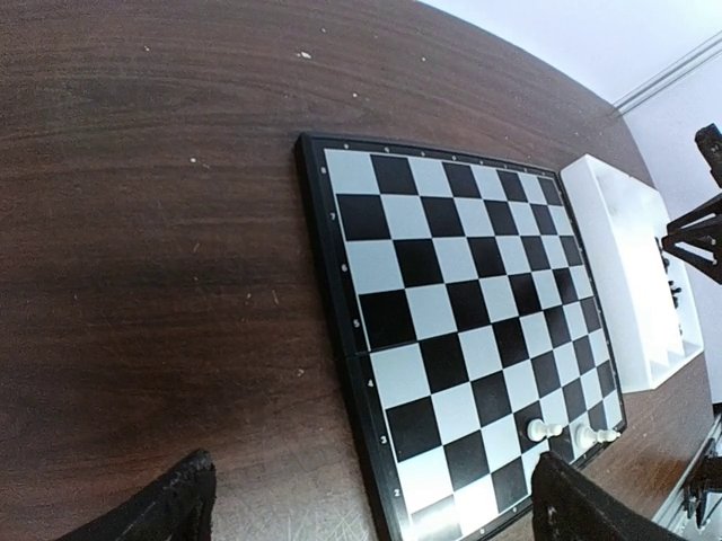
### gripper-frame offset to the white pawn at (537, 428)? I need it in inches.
5 inches to the right, 4 inches down, 4 inches forward

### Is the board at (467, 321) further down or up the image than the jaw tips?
Up

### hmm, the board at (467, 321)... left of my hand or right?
Right

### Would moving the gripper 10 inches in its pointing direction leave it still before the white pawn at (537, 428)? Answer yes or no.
No

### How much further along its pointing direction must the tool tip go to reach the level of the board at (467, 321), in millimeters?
Approximately 146 millimeters

